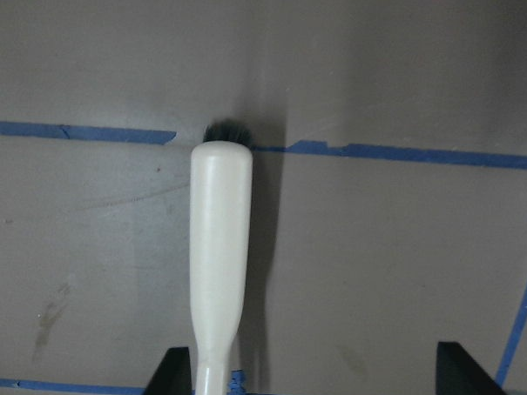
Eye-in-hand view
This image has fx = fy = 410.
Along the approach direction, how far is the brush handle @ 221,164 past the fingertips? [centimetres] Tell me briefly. 13.4 centimetres along the approach axis.
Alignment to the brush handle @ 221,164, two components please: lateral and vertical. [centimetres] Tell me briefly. Roughly 5.4 centimetres to the left and 7.4 centimetres up.
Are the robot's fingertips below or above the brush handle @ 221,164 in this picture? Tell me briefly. The robot's fingertips appear below the brush handle @ 221,164 in the picture.
